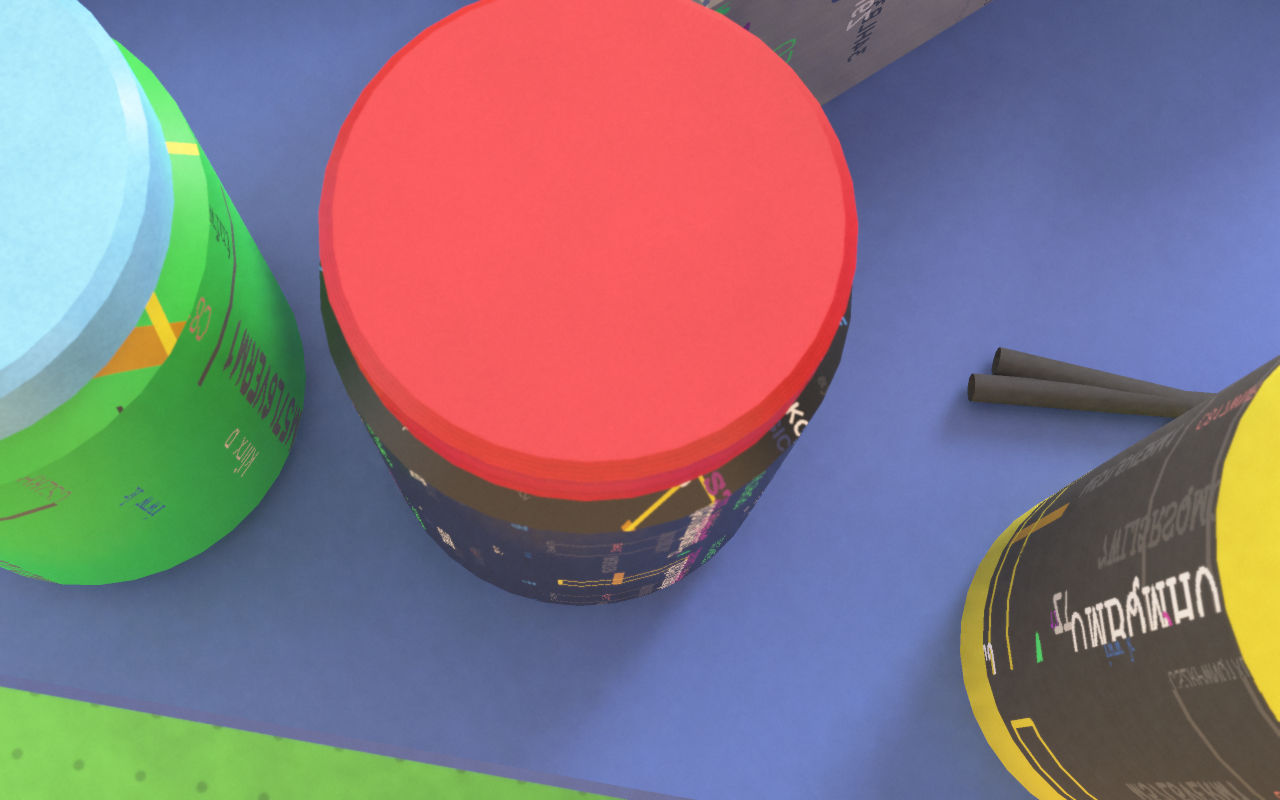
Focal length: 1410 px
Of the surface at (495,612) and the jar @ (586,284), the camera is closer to the jar @ (586,284).
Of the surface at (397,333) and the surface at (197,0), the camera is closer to the surface at (397,333).
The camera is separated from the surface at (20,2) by 17.5 centimetres.
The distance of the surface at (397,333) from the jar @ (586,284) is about 2.3 centimetres.
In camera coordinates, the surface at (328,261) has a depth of 16.9 centimetres.
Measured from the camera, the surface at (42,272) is 16.5 centimetres away.
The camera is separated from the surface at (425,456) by 18.0 centimetres.
